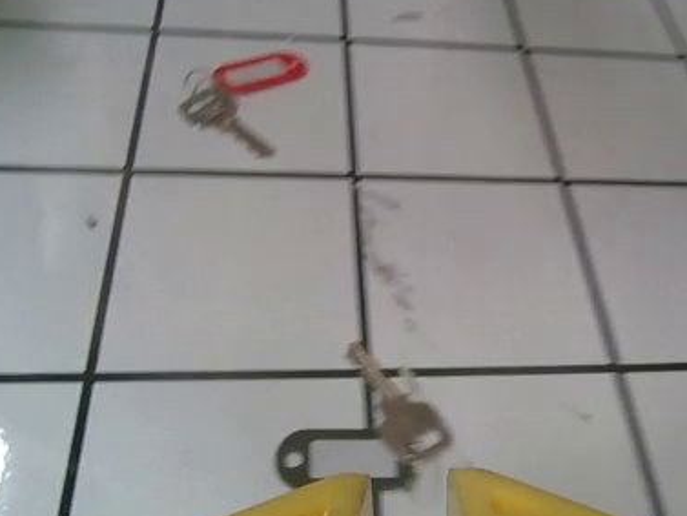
- Locate a red key with one point.
- (x=252, y=77)
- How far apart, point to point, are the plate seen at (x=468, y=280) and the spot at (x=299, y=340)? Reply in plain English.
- No plate in view, so I can't say.
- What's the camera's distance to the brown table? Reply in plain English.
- I don't see the brown table anywhere in the frame.
- Judging by depth only, is the spot at (x=228, y=338) nearer to the viewer than the spot at (x=270, y=152)?
- Yep
- Do you see a dark-tagged key anywhere?
- Yep
